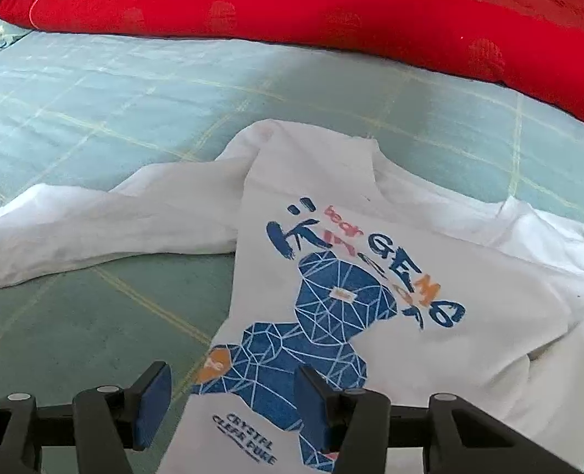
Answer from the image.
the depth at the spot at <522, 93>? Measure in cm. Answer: The spot at <522, 93> sits about 49.2 cm away.
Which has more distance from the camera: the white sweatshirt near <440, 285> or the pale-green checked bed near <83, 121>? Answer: The pale-green checked bed is more distant.
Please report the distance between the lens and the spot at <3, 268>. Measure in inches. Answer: 12.5 in or so.
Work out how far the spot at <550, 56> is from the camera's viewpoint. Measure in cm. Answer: Approximately 42.8 cm.
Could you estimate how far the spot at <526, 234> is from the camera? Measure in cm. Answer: 30.1 cm from the camera.
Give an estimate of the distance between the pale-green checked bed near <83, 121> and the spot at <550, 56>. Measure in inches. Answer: Estimated: 24.9 in.
